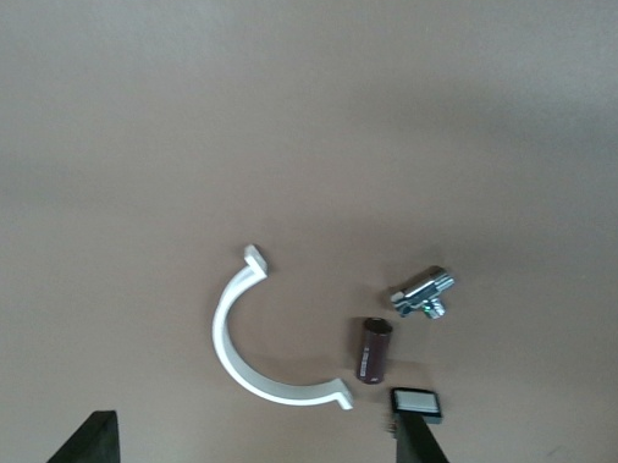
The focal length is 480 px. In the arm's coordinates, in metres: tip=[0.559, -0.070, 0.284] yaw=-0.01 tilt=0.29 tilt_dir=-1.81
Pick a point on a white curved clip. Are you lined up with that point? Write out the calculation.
White curved clip: pixel (238, 368)
Going straight down, the gripper lands at: (295, 213)
Offset right in the picture ≈ -0.060 m
Offset up in the picture ≈ -0.163 m
Picture right, in the arm's axes = (cos(yaw), sin(yaw)) = (cos(-0.01), sin(-0.01)) = (1.000, -0.010)
Picture up, in the arm's axes = (-sin(yaw), cos(yaw)) = (0.010, 1.000)
Move = offset right × picture right + offset up × picture up = -0.060 × (1.000, -0.010) + (-0.163) × (0.010, 1.000) = (-0.062, -0.162) m
New position = tip + move = (0.559, -0.070) + (-0.062, -0.162) = (0.497, -0.232) m
Distance to move = √((-0.062)² + (-0.162)²) = 0.173 m
Lined up (within 0.02 m)? 0.173 ≥ 0.02, so no
